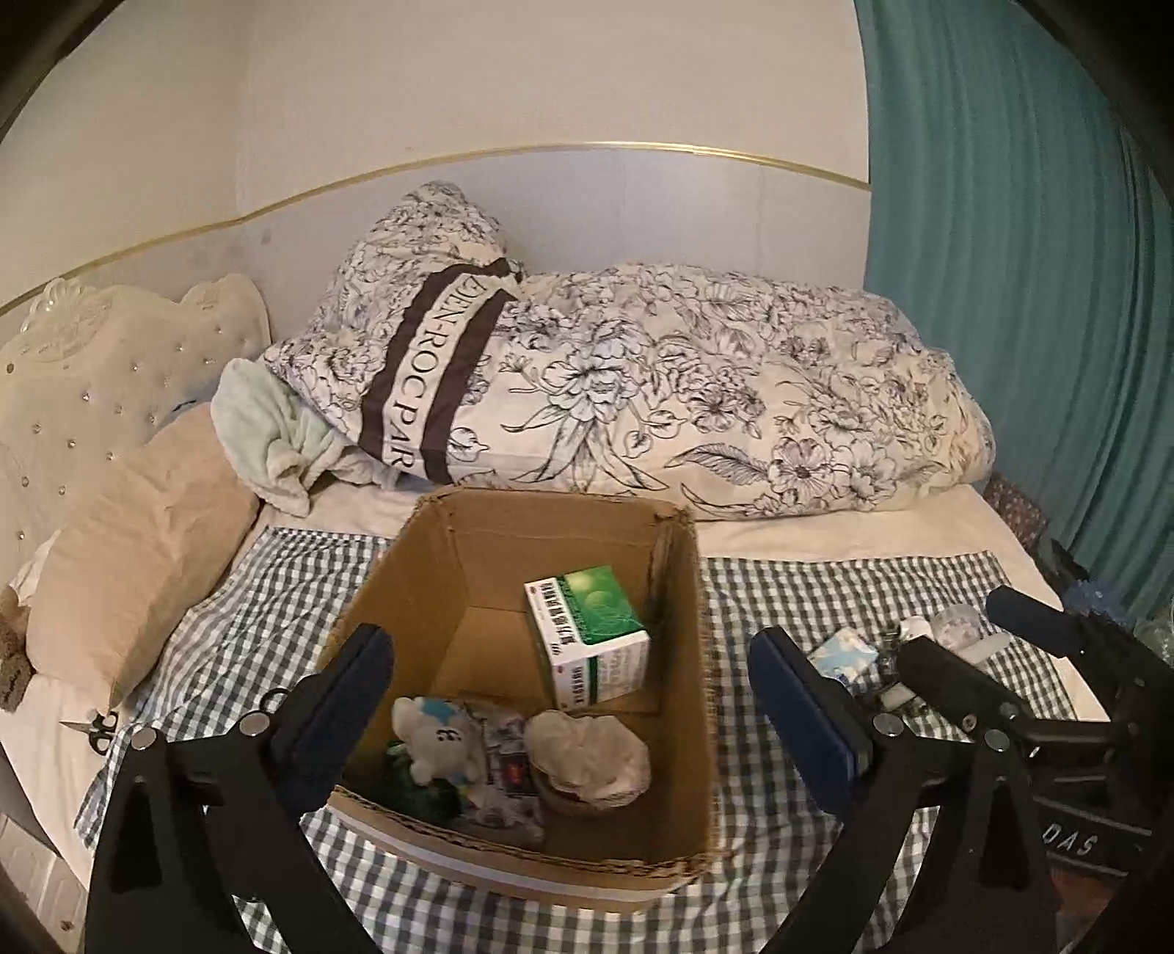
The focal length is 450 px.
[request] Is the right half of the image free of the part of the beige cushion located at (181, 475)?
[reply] yes
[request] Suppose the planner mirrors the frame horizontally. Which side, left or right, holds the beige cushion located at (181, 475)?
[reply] right
